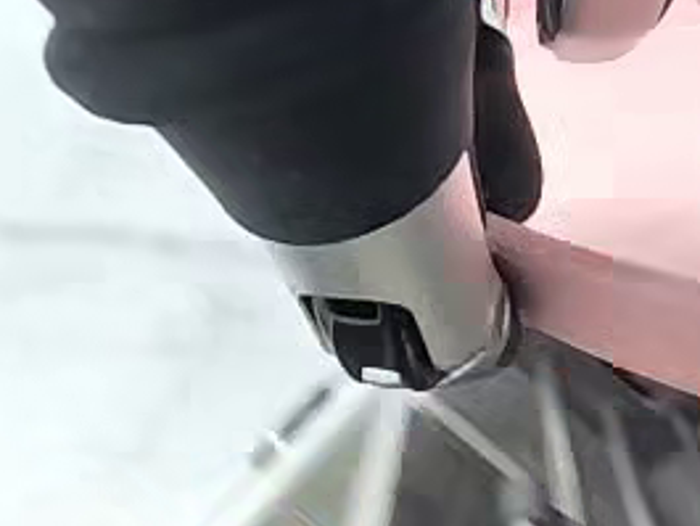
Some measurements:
- point (294, 162) camera depth (centimeters): 7.2
- farther from lens, point (310, 170) or point (56, 202): point (56, 202)
- range to point (133, 104) (centimeters): 6.6
